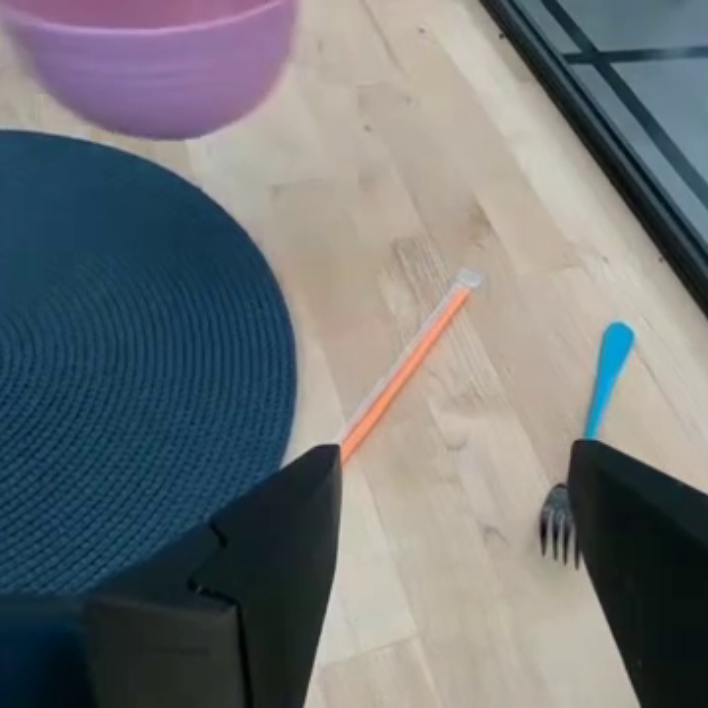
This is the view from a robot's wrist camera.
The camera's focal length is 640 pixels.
The TCP must translate sideways to align with the orange straw seen at (406,368), by 0.3 cm to the left.
Moving straight along its axis, the tool tip reaches the level of the orange straw seen at (406,368) after 24.6 cm.
